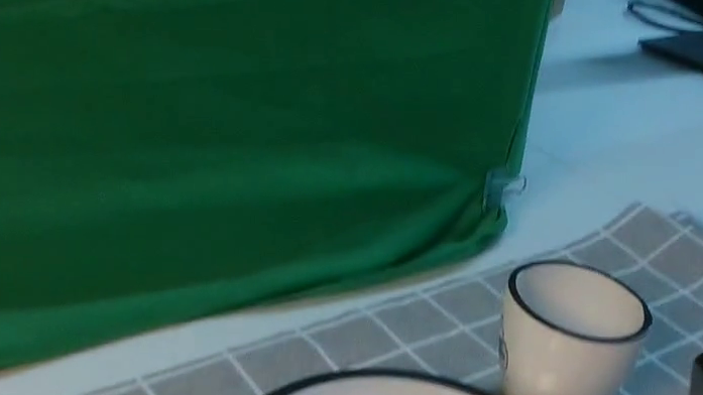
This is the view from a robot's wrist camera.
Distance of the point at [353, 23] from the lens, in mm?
approx. 501mm
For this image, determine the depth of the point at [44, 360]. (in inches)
approx. 19.1in
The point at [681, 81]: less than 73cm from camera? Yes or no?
no
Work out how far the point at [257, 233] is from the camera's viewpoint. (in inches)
approx. 21.1in
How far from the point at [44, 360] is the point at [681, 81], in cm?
approx. 90.4cm
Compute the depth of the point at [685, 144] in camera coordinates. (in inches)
approx. 36.5in
